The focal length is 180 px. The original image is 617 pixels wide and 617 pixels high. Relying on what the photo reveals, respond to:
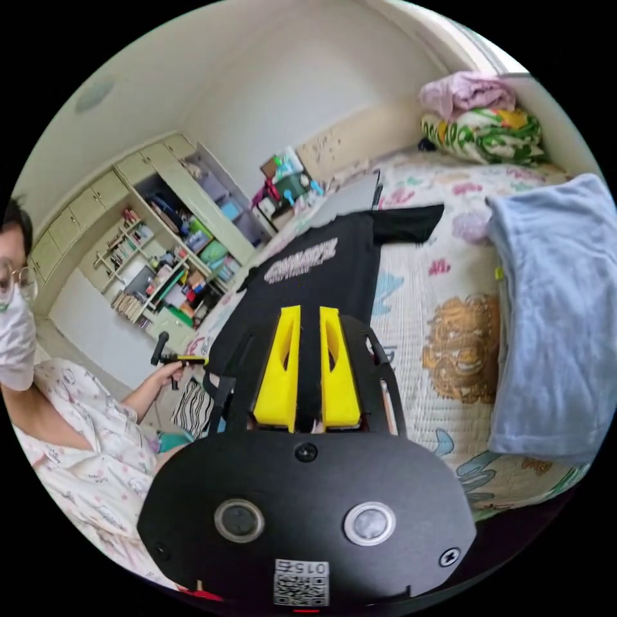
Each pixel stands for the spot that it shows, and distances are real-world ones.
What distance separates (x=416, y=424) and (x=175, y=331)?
466.0 cm

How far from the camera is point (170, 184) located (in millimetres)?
2985

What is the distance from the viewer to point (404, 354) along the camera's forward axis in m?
0.477

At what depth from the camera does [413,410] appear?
1.205 ft

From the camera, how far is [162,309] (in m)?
3.416

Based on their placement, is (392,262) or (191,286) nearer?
(392,262)

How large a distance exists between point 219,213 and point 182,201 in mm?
1053

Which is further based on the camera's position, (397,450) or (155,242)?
(155,242)

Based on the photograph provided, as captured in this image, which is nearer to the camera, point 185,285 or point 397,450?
point 397,450

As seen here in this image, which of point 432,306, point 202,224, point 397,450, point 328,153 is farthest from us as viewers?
point 202,224

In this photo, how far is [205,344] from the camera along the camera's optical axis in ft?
4.445

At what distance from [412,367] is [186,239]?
5.100 metres

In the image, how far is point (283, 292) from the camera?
1018 mm

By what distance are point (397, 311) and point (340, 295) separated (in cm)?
24.0

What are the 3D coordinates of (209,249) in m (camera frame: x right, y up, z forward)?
(-2.468, 1.728, 4.152)

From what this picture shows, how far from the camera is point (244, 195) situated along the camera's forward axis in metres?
3.981

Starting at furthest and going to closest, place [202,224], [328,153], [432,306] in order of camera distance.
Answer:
[202,224], [328,153], [432,306]

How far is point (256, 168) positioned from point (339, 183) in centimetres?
230.2

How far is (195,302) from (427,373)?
4976 mm

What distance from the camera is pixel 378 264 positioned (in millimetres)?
765

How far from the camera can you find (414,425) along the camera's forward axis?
0.342 metres

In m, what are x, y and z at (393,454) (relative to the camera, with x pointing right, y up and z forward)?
(0.028, -0.043, 0.043)

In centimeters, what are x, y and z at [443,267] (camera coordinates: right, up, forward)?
(52.5, 18.2, 55.0)
